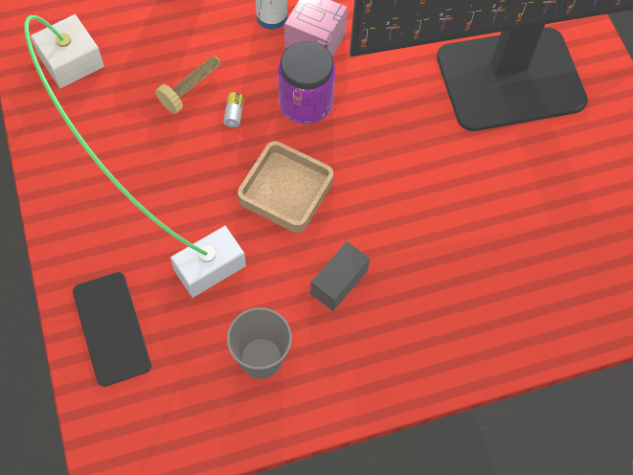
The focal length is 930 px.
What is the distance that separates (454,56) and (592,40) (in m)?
0.243

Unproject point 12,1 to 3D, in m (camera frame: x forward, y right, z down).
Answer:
(1.562, -0.513, -0.399)

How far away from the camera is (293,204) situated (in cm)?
141.1

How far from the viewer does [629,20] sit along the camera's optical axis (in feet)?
8.395

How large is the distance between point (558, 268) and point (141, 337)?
62.1cm

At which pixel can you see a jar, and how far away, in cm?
[306, 82], 137.6 cm

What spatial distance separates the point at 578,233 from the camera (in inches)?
55.37

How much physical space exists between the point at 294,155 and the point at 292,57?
0.149m

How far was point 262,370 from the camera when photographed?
122.3 centimetres

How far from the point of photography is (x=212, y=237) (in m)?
1.331

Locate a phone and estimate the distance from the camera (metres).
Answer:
[111, 329], 1.315 metres

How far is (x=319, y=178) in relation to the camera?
143.1cm

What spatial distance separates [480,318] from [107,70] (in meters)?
0.717

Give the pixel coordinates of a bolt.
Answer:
(185,85)

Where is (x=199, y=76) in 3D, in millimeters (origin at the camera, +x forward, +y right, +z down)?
(1473, -186, -257)

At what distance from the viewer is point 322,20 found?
1471 mm

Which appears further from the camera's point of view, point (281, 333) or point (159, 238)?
point (159, 238)

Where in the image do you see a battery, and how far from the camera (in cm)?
(234, 109), 145.3 cm

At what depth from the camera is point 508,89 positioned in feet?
4.925
